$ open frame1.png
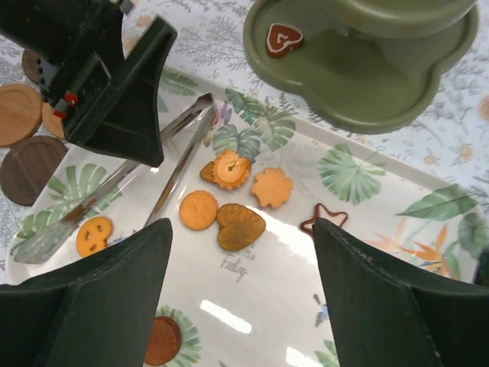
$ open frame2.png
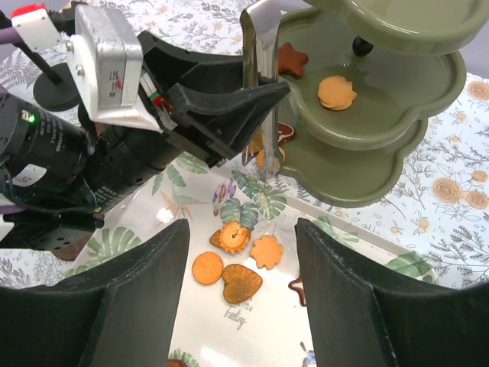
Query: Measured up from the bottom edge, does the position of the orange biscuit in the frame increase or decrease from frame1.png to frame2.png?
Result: decrease
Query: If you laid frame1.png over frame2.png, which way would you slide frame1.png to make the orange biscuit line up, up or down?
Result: down
